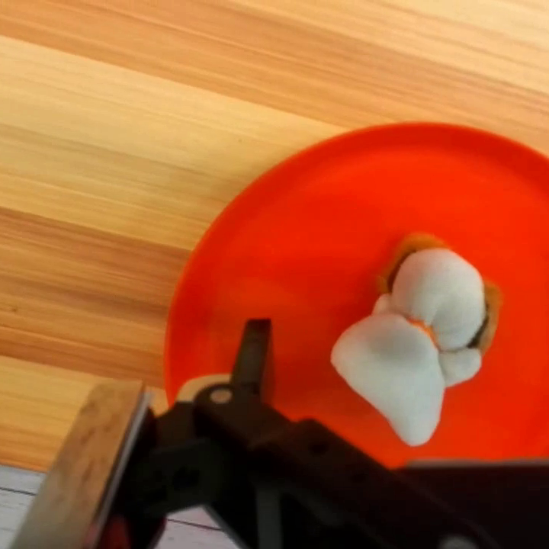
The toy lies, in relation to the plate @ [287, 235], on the right side of it in the image.
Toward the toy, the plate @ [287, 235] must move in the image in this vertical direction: down.
